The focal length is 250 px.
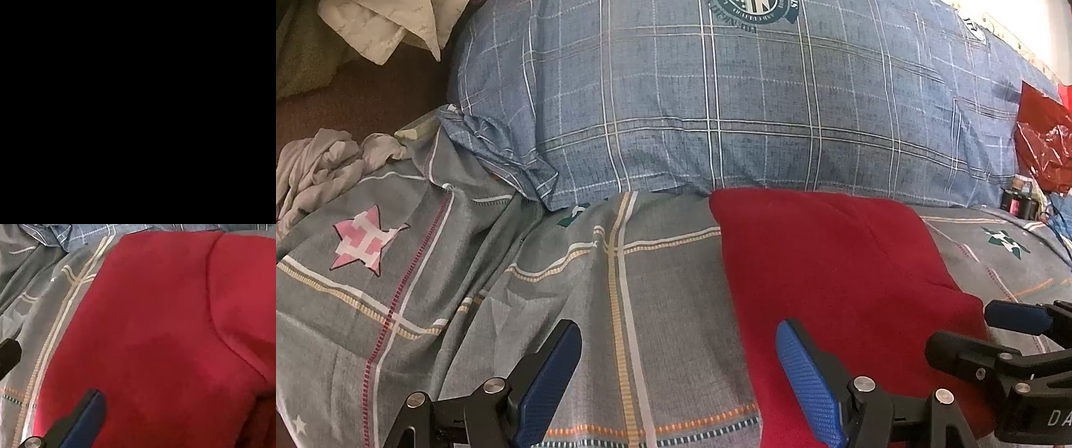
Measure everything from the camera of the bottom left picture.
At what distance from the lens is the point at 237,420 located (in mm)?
104

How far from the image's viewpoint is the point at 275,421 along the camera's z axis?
0.107 meters

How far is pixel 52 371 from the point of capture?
0.169 meters

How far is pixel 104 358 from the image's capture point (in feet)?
0.530

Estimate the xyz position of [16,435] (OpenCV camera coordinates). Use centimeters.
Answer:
(-13.2, 10.2, 22.2)

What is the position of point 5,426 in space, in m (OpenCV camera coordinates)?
(-0.150, 0.098, 0.233)

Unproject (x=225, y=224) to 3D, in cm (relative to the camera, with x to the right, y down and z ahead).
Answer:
(13.7, -18.2, 35.6)

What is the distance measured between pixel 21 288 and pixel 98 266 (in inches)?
6.61

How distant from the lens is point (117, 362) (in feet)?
0.513

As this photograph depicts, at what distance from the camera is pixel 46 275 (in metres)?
0.447

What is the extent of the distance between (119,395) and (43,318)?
217 mm

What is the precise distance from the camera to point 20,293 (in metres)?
0.411

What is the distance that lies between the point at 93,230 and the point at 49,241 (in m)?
0.101

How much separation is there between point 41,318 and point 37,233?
0.256 meters

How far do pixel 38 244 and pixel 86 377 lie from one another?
0.412 metres

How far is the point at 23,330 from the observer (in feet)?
1.018

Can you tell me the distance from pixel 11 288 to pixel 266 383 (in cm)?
43.3

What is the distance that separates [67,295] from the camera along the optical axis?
0.344 m
